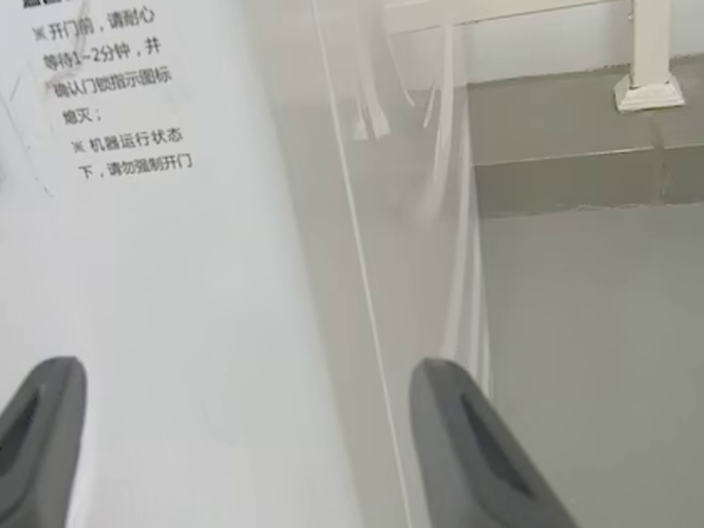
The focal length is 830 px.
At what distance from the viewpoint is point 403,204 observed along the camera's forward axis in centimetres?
33.1

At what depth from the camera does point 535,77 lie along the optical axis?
1.08m

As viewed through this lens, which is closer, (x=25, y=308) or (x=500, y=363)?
(x=25, y=308)

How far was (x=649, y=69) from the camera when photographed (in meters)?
0.98

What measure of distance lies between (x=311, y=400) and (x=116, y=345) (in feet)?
0.18

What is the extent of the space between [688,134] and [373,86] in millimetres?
771

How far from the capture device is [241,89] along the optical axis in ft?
0.56

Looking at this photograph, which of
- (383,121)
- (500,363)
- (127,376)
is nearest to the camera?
(127,376)

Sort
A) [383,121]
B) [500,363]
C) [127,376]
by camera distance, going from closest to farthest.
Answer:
1. [127,376]
2. [383,121]
3. [500,363]

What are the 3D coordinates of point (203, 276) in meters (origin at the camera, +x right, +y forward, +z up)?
(-0.036, 0.198, -0.004)

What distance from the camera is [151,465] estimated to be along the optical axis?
9.36 inches

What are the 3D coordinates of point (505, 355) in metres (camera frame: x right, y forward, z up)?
(0.147, 0.828, -0.090)

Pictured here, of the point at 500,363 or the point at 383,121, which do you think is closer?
the point at 383,121

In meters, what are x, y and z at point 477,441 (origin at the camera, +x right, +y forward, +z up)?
(0.013, 0.089, -0.019)

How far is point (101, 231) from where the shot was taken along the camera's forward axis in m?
0.20

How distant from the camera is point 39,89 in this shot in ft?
0.58

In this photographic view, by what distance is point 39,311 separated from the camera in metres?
0.24

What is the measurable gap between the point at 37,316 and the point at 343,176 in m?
0.10

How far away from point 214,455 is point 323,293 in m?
0.06

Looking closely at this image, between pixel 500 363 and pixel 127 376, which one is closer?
pixel 127 376

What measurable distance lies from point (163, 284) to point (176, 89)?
53mm

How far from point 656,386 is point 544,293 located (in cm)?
16.9

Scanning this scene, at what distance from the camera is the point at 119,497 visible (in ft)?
0.81
